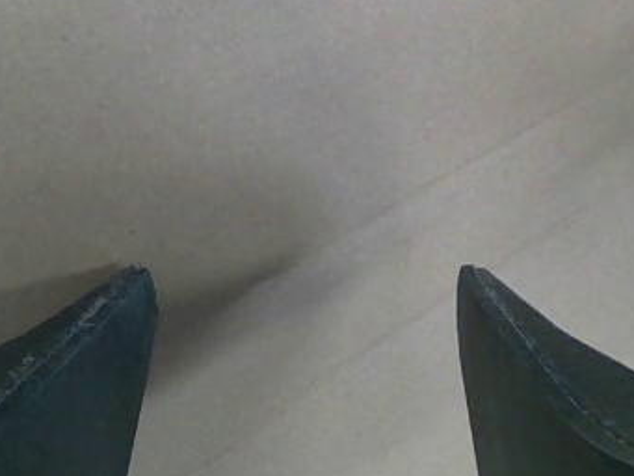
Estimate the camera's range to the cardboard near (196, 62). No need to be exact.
It's about 147 millimeters away.
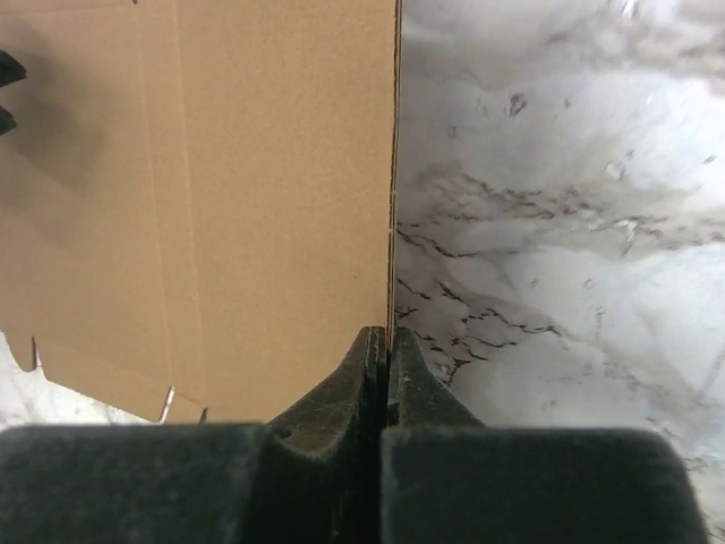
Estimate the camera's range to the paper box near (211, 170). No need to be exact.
It's about 214 millimeters away.
